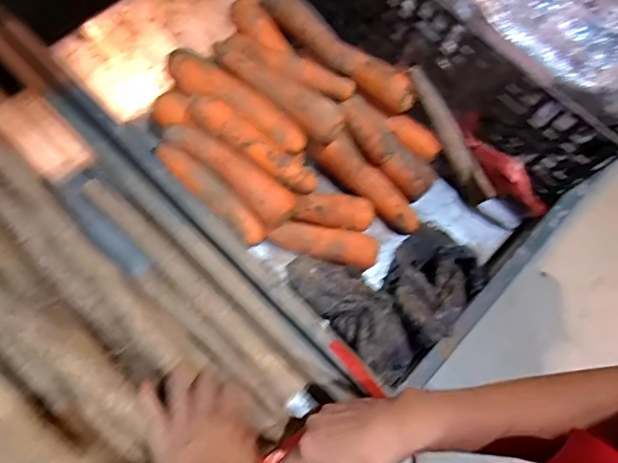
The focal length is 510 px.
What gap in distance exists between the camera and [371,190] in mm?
656

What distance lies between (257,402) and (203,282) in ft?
0.472

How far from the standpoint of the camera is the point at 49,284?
0.550 metres

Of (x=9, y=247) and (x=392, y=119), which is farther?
(x=392, y=119)

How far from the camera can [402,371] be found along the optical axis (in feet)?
1.807

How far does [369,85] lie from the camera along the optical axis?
683 millimetres

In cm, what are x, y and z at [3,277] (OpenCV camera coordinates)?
(-28.7, 4.3, 48.1)

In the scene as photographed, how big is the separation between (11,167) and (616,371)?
0.630 metres

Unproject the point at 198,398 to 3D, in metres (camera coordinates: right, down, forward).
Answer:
(-0.102, 0.154, 0.471)

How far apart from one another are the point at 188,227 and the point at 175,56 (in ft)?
0.871

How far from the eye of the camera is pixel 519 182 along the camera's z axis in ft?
2.003

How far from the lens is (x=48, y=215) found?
571mm

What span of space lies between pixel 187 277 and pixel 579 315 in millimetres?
1278

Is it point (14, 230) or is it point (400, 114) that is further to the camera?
point (400, 114)

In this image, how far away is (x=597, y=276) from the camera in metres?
1.485

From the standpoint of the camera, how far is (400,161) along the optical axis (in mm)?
646

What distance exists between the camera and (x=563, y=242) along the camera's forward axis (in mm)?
1493

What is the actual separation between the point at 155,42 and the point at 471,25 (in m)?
0.444

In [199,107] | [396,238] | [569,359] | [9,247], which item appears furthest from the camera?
[569,359]

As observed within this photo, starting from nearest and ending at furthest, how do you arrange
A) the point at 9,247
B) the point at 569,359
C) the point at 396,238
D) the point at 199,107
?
the point at 9,247, the point at 199,107, the point at 396,238, the point at 569,359

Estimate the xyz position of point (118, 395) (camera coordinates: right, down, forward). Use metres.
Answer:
(-0.166, 0.143, 0.445)

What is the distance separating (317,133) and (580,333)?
1202mm

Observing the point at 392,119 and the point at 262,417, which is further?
the point at 392,119
